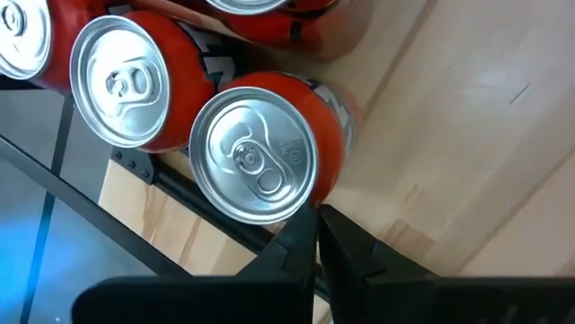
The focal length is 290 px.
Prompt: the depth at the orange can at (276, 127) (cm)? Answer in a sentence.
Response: I'd estimate 10.6 cm.

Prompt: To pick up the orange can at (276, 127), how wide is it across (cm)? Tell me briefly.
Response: 6.1 cm or so.

